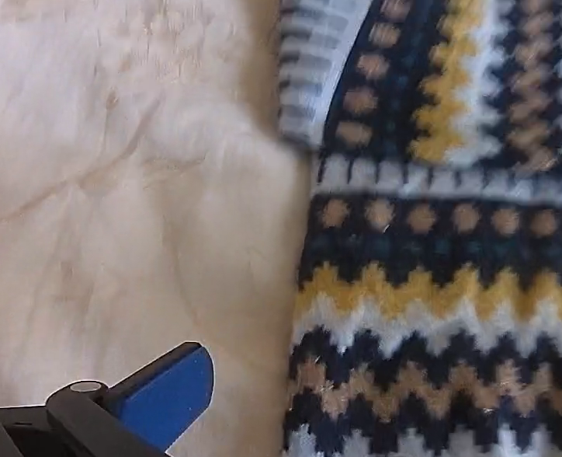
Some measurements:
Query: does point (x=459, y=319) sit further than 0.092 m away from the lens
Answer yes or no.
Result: Yes.
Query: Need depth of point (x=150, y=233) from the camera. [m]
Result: Roughly 0.207 m from the viewpoint.
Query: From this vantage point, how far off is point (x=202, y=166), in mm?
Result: Somewhere near 220 mm.
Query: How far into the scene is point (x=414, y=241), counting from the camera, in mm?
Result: Maybe 199 mm.
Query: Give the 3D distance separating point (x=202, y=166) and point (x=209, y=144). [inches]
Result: Approximately 0.4 in.
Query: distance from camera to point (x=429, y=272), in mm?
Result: Roughly 193 mm from the viewpoint.
